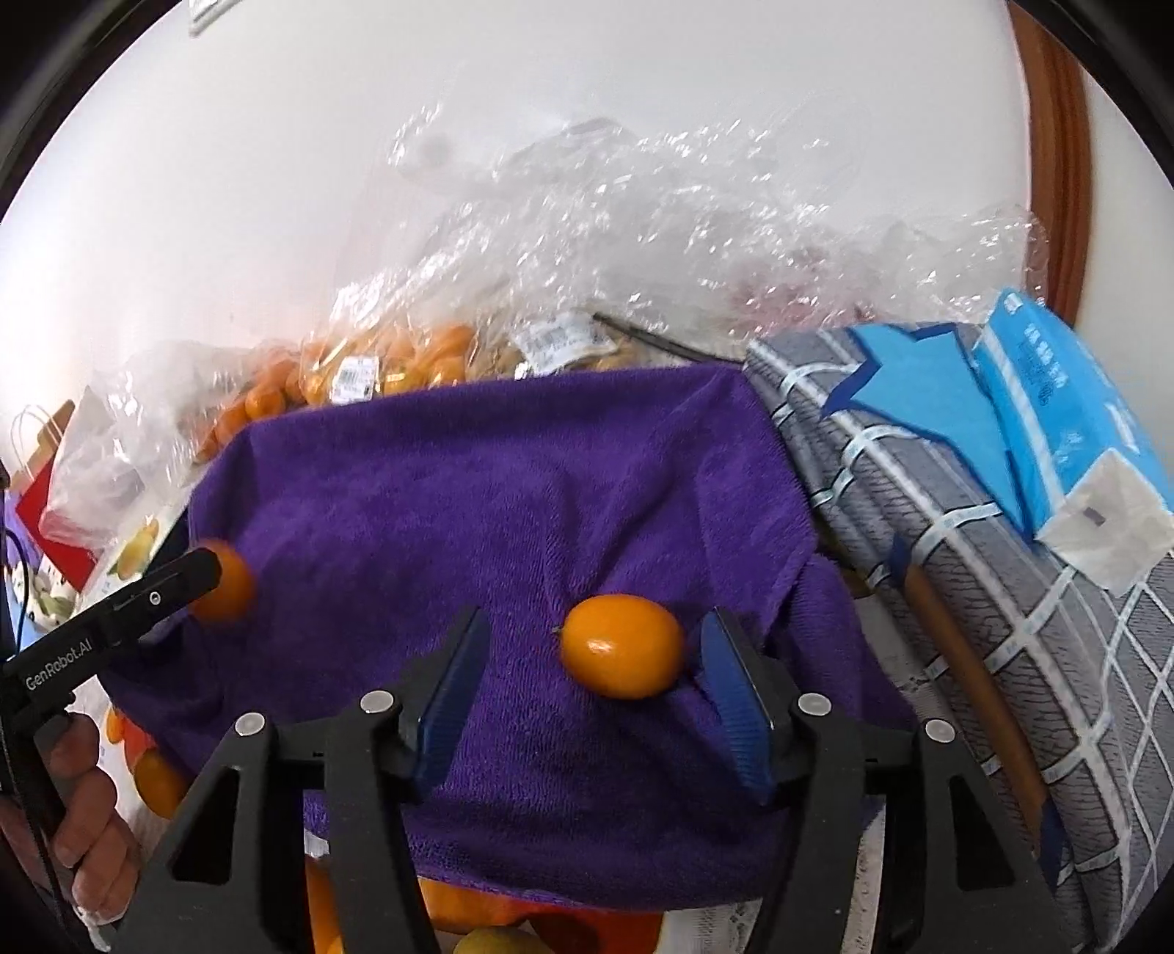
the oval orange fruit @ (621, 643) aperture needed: 36 millimeters
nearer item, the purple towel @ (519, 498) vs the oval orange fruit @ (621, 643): The oval orange fruit
